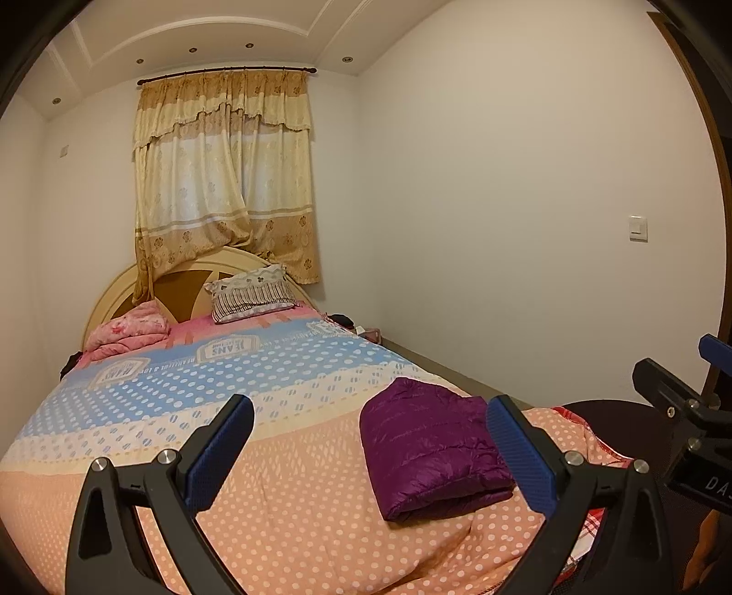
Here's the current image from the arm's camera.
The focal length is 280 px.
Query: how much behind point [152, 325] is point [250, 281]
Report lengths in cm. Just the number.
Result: 50
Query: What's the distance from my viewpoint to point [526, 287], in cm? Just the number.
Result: 124
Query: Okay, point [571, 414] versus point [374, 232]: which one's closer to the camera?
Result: point [571, 414]
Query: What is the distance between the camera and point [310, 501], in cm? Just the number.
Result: 38
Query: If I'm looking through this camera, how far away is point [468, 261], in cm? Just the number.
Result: 154
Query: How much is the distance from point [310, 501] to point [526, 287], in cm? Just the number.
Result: 130
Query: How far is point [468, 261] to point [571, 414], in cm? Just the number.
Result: 119
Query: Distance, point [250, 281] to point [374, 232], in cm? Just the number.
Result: 110
